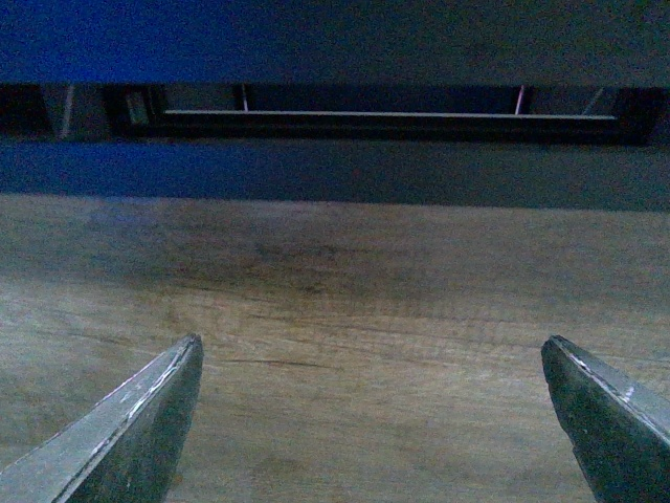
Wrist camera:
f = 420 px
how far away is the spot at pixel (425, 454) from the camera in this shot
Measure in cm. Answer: Approximately 31.5 cm.
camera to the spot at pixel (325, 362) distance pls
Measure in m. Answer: About 0.277 m.
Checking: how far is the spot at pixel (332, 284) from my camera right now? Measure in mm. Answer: It's roughly 250 mm from the lens.
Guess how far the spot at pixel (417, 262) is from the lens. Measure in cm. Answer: Close to 23.9 cm.
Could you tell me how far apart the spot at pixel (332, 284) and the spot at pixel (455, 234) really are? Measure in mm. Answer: 77 mm or so.
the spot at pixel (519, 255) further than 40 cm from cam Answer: No
